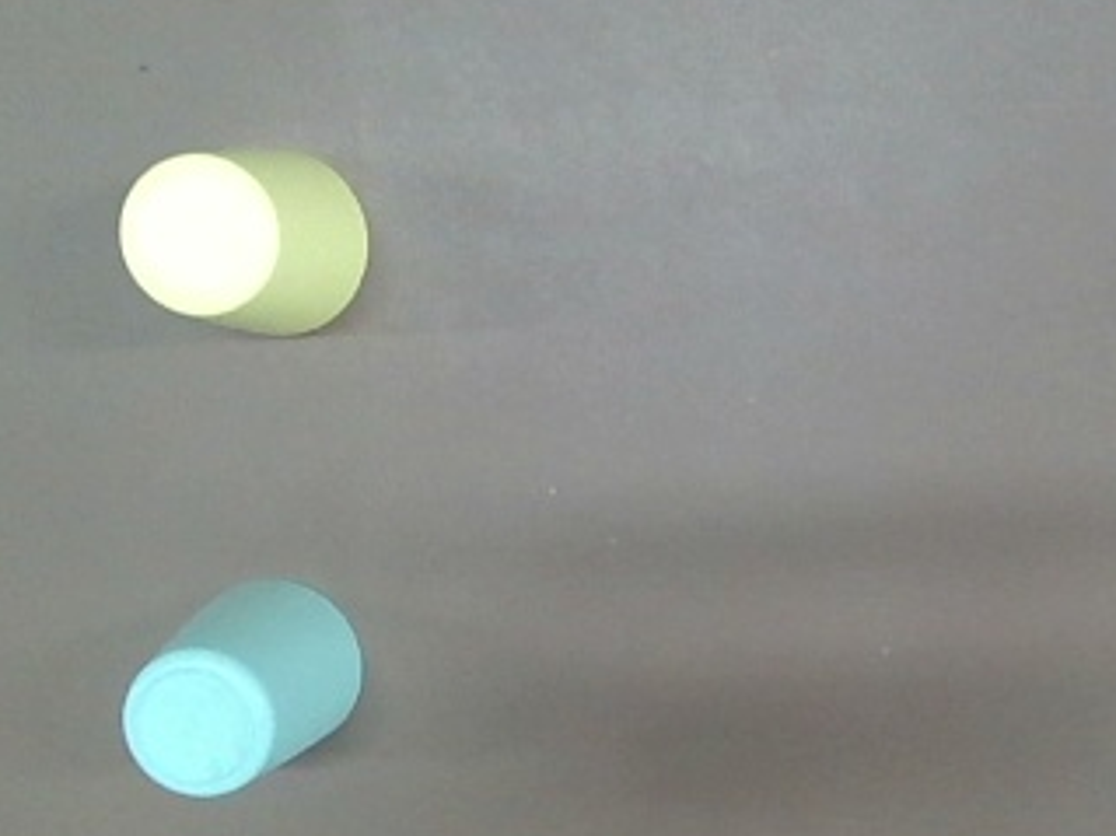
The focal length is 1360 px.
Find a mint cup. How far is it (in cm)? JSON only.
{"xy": [260, 673], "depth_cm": 49.8}
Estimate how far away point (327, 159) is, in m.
0.55
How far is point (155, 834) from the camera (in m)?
0.58
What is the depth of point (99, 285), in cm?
55.6
